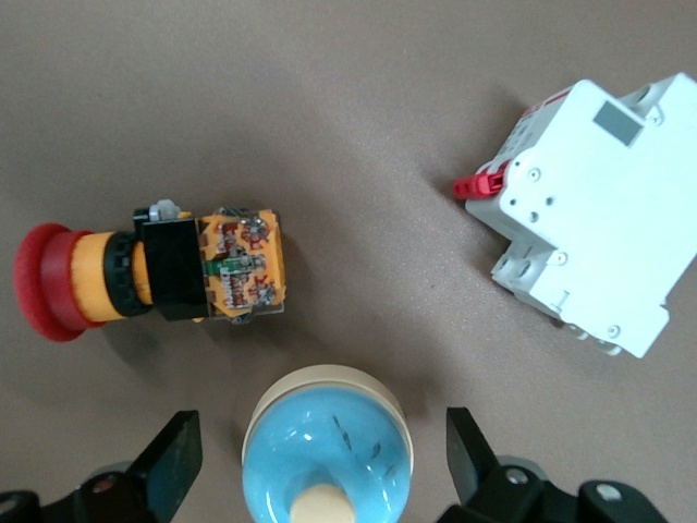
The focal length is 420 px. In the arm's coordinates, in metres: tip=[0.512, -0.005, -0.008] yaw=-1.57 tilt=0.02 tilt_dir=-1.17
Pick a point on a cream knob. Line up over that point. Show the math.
Cream knob: at (323, 506)
Where the gripper would land: (323, 416)
Gap right in the picture ≈ 0.002 m
Gap up in the picture ≈ -0.009 m
Picture right, in the arm's axes = (cos(yaw), sin(yaw)) = (cos(-1.57), sin(-1.57)) = (0.001, -1.000)
Picture up, in the arm's axes = (-sin(yaw), cos(yaw)) = (1.000, 0.001)
Move = gap right × picture right + gap up × picture up = 0.002 × (0.001, -1.000) + (-0.009) × (1.000, 0.001) = (-0.009, -0.002) m
New position = tip + move = (0.512, -0.005) + (-0.009, -0.002) = (0.503, -0.007) m
Length of the move = √((-0.009)² + (-0.002)²) = 0.009 m
Already lined up (within 0.02 m)? 0.009 < 0.02, so yes
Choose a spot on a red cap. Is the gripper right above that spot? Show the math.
Red cap: at (46, 282)
Where the gripper would land: (323, 416)
Gap right in the picture ≈ -0.079 m
Gap up in the picture ≈ 0.059 m
Picture right, in the arm's axes = (cos(yaw), sin(yaw)) = (cos(-1.57), sin(-1.57)) = (0.001, -1.000)
Picture up, in the arm's axes = (-sin(yaw), cos(yaw)) = (1.000, 0.001)
Move = gap right × picture right + gap up × picture up = -0.079 × (0.001, -1.000) + 0.059 × (1.000, 0.001) = (0.059, 0.079) m
New position = tip + move = (0.512, -0.005) + (0.059, 0.079) = (0.571, 0.074) m
Length of the move = √(0.059² + 0.079²) = 0.099 m
Lined up (within 0.02 m)? 0.099 ≥ 0.02, so no
